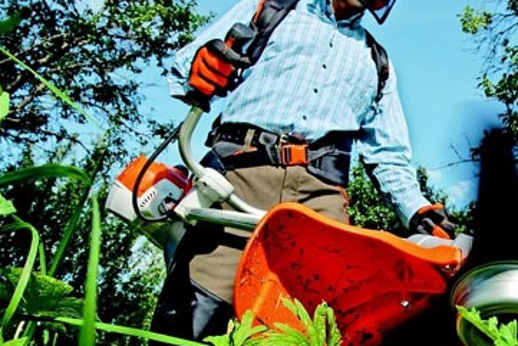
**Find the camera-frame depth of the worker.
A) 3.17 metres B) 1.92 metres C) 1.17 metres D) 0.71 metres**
B

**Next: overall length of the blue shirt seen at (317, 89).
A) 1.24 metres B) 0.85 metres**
B

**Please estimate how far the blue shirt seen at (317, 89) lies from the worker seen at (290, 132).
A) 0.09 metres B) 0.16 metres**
B

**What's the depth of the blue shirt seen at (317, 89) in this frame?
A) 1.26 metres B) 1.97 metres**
B

